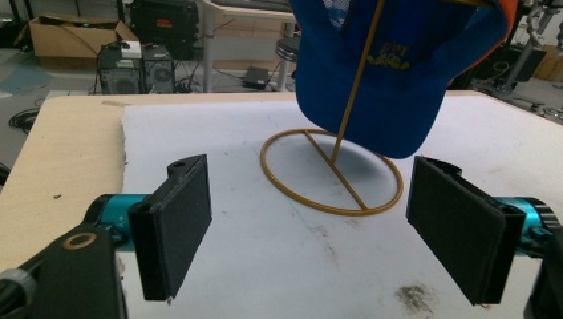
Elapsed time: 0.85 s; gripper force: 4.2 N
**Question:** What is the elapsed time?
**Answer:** The elapsed time is 0.85 s.

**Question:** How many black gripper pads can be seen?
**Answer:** Two gripper pads

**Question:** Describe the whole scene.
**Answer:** A blue cap hangs on a gold-coloured wire stand with a round base, on a table covered with a white sheet. The two black pads of a gripper reach in from the left and right. Behind the table there are a cardboard box and some dark equipment on the floor.

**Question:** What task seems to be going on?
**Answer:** Handling a cap on a stand

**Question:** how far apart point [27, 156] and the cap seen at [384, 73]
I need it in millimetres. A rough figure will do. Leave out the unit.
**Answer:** 386

